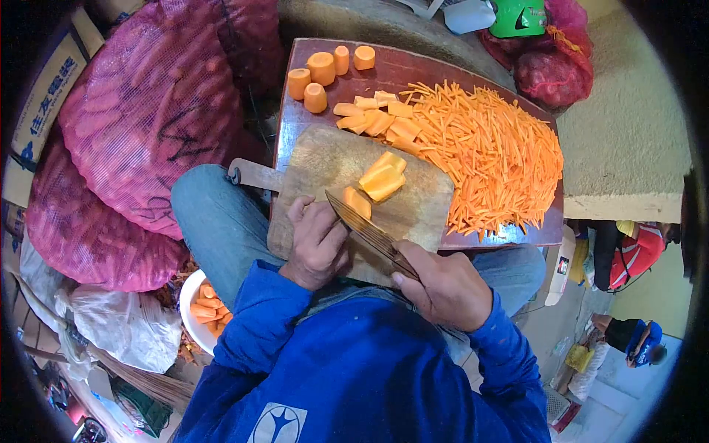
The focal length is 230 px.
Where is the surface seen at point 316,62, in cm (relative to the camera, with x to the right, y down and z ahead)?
(-6.2, -28.3, 31.5)

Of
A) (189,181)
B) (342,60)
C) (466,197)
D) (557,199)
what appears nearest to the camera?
(189,181)

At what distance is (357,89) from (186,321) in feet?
2.925

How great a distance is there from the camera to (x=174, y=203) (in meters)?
0.296

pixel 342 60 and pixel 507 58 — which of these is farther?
pixel 507 58

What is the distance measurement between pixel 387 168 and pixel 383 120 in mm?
99

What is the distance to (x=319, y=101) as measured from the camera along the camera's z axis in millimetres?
343

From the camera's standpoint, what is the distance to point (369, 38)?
570 millimetres

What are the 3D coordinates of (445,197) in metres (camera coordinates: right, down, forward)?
(0.173, -0.053, 0.397)

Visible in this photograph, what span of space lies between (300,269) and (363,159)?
204 mm

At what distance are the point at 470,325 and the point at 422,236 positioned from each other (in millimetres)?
196

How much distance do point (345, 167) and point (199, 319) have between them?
0.766 metres

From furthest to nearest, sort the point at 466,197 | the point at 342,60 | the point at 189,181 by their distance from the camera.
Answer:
the point at 466,197 → the point at 342,60 → the point at 189,181

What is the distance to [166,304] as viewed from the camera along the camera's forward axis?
2.156ft

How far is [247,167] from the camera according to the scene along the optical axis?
351mm

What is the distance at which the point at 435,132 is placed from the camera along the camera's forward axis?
0.380 m

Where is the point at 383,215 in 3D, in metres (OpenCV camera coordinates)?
(0.052, -0.017, 0.381)

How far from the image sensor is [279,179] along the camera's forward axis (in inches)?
13.95

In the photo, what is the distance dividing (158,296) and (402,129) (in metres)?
1.027

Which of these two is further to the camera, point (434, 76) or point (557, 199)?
point (557, 199)

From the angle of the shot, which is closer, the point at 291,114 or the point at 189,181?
the point at 189,181

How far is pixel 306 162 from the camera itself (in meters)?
0.354

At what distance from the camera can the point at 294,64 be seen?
1.201ft
